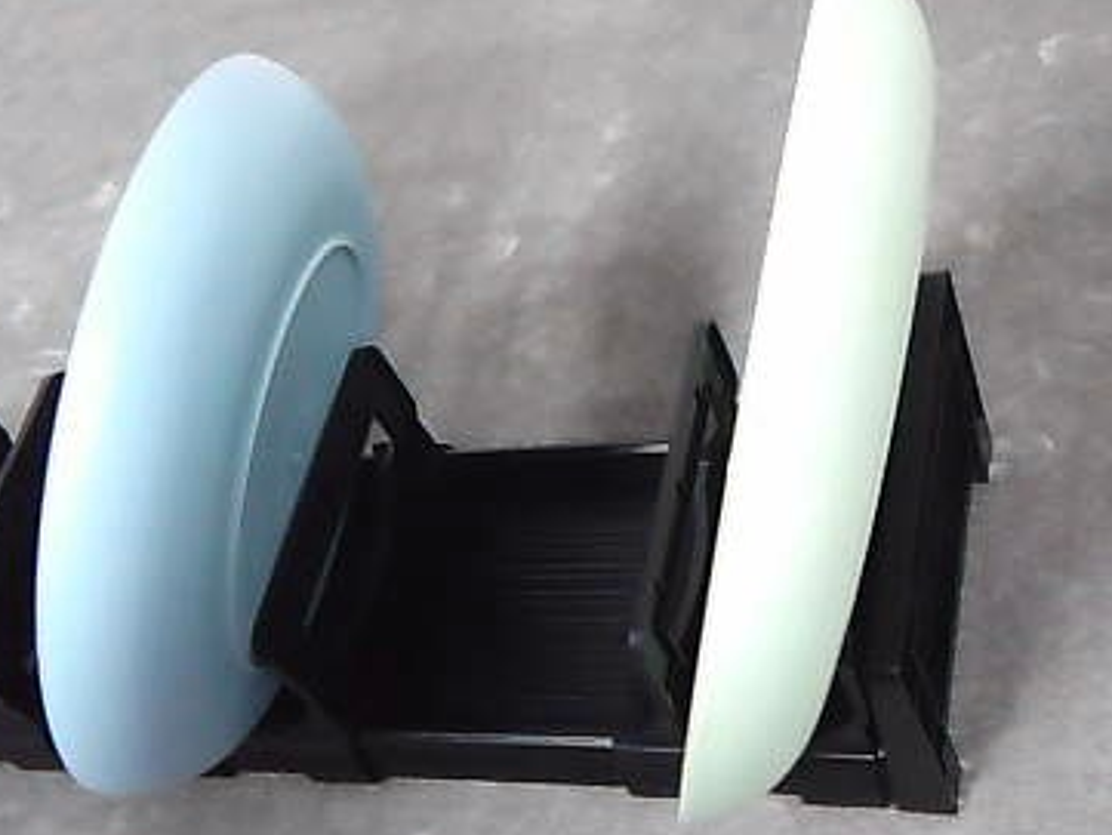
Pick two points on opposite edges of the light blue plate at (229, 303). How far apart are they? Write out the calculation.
True span: about 18.5 cm
Edges: (100, 790), (294, 76)
Span in pixels = sqrt((294 - 100)^2 + (790 - 76)^2) = 740 px
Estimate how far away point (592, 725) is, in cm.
41.7
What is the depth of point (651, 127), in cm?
55.8
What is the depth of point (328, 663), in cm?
41.6
